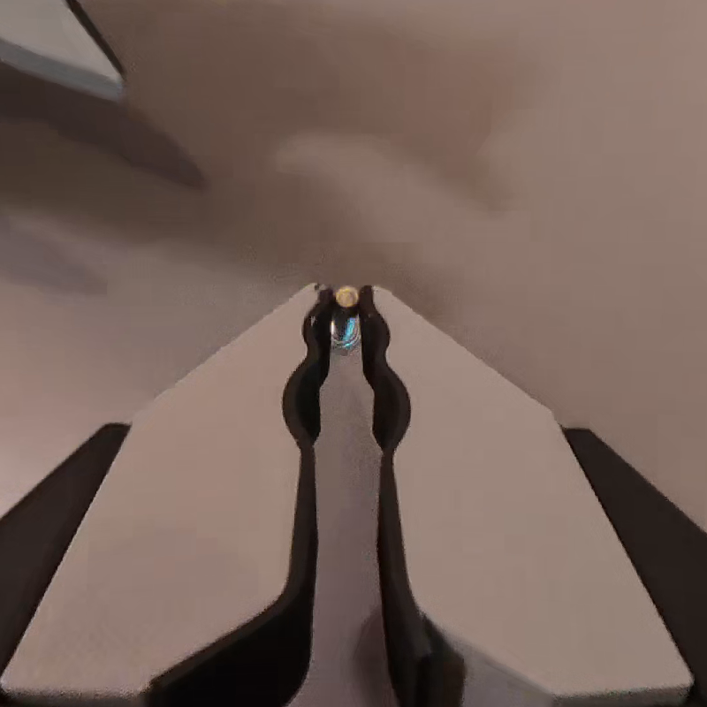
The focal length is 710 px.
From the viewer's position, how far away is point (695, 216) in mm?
191

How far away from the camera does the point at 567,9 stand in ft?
0.74

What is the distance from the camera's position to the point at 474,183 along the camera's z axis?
7.94 inches

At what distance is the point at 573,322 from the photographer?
0.593 ft

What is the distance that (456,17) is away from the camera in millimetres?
230
